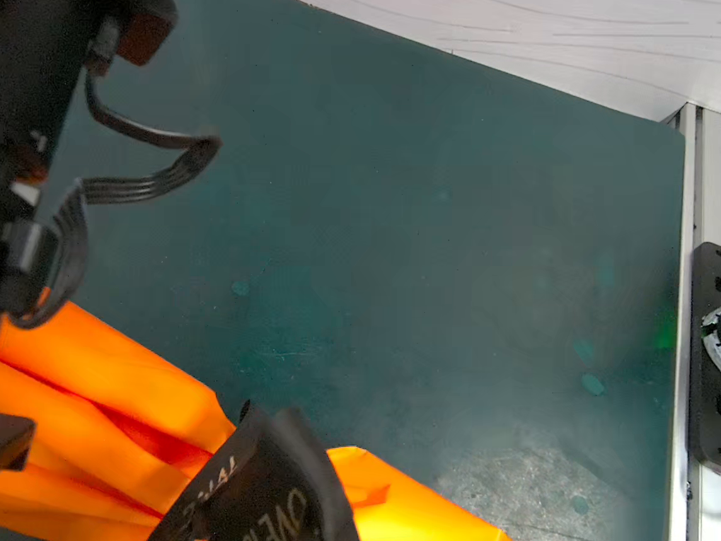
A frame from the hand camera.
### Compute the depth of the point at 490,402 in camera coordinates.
About 31.8 cm

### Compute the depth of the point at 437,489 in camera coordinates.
About 28.2 cm

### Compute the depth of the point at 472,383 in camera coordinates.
About 32.4 cm

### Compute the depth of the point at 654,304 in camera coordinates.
About 38.6 cm

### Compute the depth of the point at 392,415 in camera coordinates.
About 30.2 cm

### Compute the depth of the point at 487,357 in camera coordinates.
About 33.6 cm

